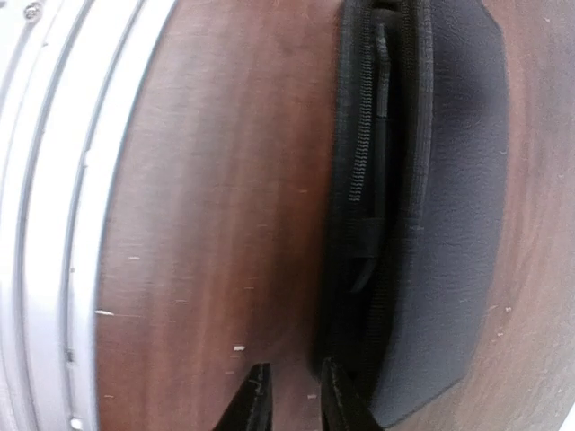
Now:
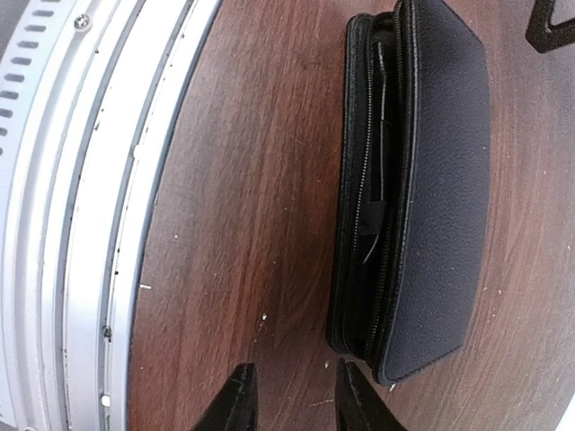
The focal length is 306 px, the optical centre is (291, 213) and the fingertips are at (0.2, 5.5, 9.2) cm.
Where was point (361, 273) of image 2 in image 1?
[353, 301]
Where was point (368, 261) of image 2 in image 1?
[360, 289]
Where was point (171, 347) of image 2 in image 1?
[137, 375]
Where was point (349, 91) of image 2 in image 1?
[343, 81]
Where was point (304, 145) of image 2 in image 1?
[286, 148]
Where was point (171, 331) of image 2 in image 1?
[135, 360]
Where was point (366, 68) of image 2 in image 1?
[363, 53]
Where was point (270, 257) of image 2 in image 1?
[245, 281]
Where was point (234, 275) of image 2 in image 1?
[203, 302]
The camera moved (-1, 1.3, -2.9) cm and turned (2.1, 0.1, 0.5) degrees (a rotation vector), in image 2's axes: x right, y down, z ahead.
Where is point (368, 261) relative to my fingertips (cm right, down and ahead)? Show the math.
In image 1: (360, 289)
Lens distortion: small
Corrected for the turn = (360, 289) rotated by (-2.1, -0.1, -0.5) degrees = (361, 300)
Disparity in y = 300 - 261 = 39 px
Pixels from centre = 300 - 213 = 87 px
Depth = (focal length × move down - pixels from centre × move ahead) / disparity = (306 × 1.3 - 87 × (-2.9)) / 39 = (397.8 - (-252.3)) / 39 = 650.1 / 39 = 16.7 cm
Right of the camera = (x - centre x) × depth / focal length = (368 - 291) × 16.7 / 306 = 4.2 cm
Down from the camera = (y - centre y) × depth / focal length = (261 - 213) × 16.7 / 306 = 2.6 cm
Offset = (right, down, depth) - fingertips = (4.2, 2.6, 16.7) - (0.2, 5.5, 9.2) = (4.0, -2.9, 7.5) cm
If I closed now, would that point be between the fingertips? no
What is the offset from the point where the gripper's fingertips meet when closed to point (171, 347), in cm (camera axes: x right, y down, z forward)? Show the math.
In image 1: (137, 375)
Lens distortion: too large to triangulate
Depth by eye ≈ 15.4 cm
Right of the camera ≈ -6.9 cm
Down from the camera ≈ 7.6 cm
Offset = (right, down, depth) - fingertips = (-6.9, 7.6, 15.4) - (0.2, 5.5, 9.2) = (-7.1, 2.1, 6.2) cm
If I closed now, would that point be between the fingertips? no
